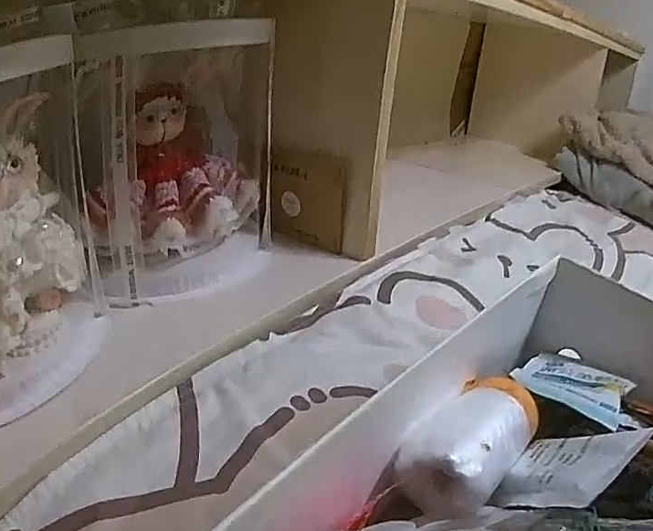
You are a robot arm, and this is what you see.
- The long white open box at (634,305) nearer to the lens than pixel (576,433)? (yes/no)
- no
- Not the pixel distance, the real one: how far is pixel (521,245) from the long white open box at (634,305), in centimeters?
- 31.8 cm
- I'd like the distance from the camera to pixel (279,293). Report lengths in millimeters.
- 447 mm
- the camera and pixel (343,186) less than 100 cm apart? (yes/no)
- yes
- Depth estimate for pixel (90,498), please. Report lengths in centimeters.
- 27.1 cm
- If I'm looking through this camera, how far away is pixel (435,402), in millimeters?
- 239 mm
